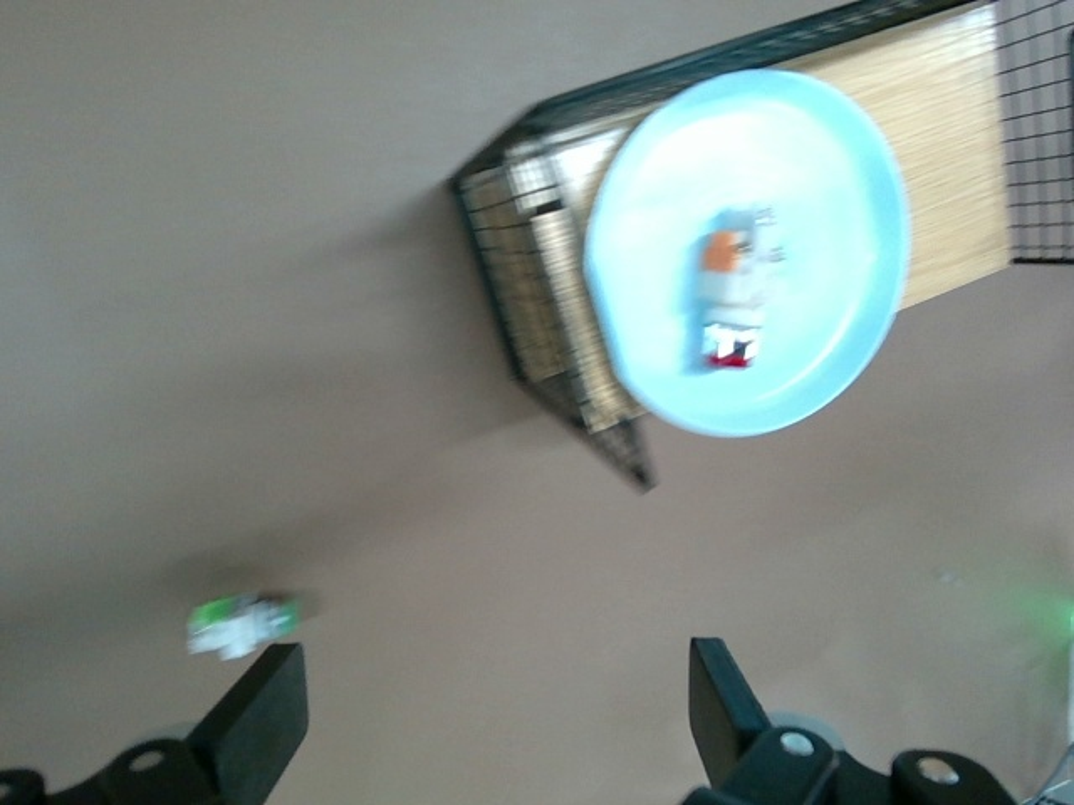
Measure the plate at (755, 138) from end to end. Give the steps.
True size ≈ 18.5 cm
Opposite edges: (699, 84), (802, 417)
Size in pixels = √((802 - 699)² + (417 - 84)²) = 349 px
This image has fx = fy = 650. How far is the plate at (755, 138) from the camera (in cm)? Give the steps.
Depth = focal length × true size / size in pixels = 650 × 18.5 / 349 = 34.5 cm
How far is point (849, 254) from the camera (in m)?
0.368
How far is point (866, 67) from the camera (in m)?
0.347
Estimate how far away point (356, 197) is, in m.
0.446
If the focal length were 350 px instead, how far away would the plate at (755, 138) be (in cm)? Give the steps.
Depth = focal length × true size / size in pixels = 350 × 18.5 / 349 = 18.6 cm
